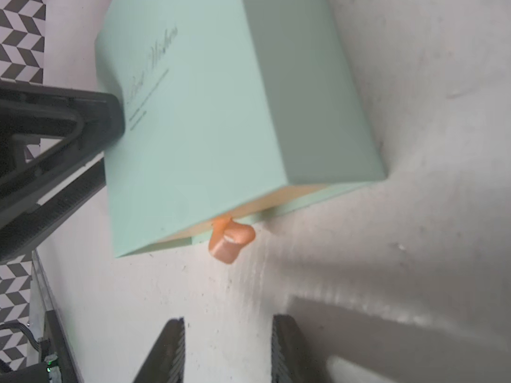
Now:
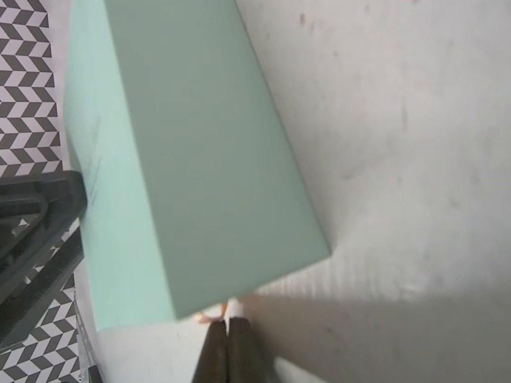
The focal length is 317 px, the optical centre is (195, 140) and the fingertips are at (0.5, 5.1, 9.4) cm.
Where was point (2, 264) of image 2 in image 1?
[29, 175]
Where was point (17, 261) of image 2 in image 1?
[45, 175]
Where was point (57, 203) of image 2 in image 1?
[94, 124]
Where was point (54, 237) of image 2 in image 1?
[84, 159]
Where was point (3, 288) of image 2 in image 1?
[24, 201]
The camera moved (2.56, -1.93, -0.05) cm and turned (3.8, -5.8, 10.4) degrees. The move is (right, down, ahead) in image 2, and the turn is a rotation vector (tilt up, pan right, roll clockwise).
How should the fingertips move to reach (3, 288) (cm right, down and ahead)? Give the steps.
In image 1: (24, 201)
Lens distortion: small
With the camera's turn undone = (24, 201) rotated by (-3.8, 5.8, -10.4) degrees = (76, 246)
Disparity in x = 76 − 3 = 73 px
Pixels from centre = 76 − 195 = -119 px
Depth = (focal length × move right − pixels from centre × move ahead) ÷ disparity = (317 × 2.56 − (-119) × (-0.05)) ÷ 73 = (811.52 − 5.95) ÷ 73 = 805.57 ÷ 73 = 11.0 cm
Right of the camera ≈ -6.7 cm
Down from the camera ≈ 4.8 cm
Offset = (right, down, depth) − fingertips = (-6.7, 4.8, 11.0) − (0.5, 5.1, 9.4) = (-7.2, -0.3, 1.6) cm
Between the fingers? no
